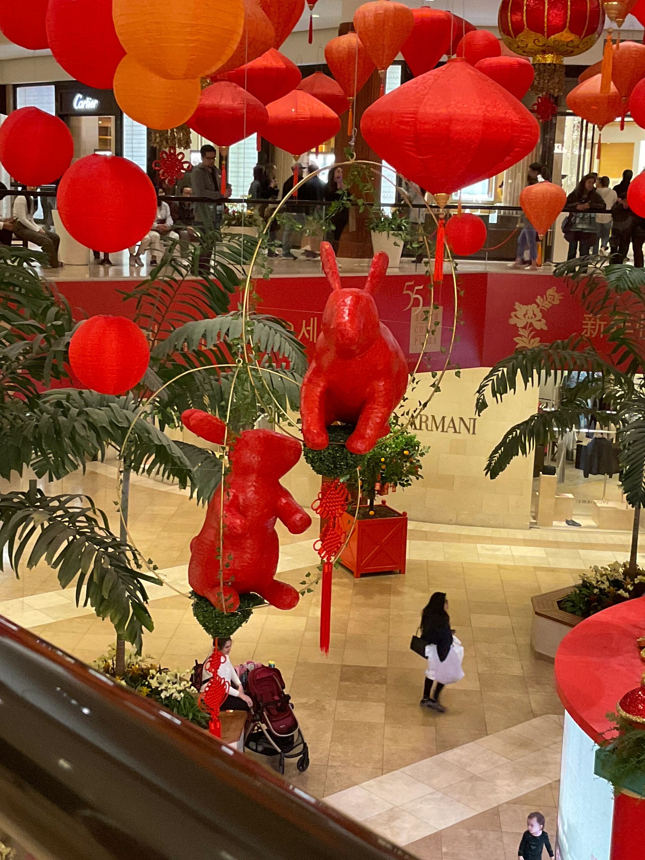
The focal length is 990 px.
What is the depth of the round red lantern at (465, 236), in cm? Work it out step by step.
Edges: (465, 212), (465, 256)
Actual span ≈ 29.7 cm
Span in the image = 256 − 212 = 44 px
Depth = focal length × actual span ÷ span in the image = 990 × 29.7 ÷ 44 = 668.2 cm
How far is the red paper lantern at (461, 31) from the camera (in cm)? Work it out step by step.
Edges: (455, 14), (449, 56)
Actual span ≈ 22.4 cm
Span in the image = √((455 − 449)² + (56 − 14)²) = 42 px
Depth = focal length × actual span ÷ span in the image = 990 × 22.4 ÷ 42 = 528.0 cm
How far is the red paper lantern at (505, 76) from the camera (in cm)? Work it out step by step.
Edges: (479, 60), (526, 93)
Actual span ≈ 28.6 cm
Span in the image = √((526 − 479)² + (93 − 60)²) = 57 px
Depth = focal length × actual span ÷ span in the image = 990 × 28.6 ÷ 57 = 496.7 cm
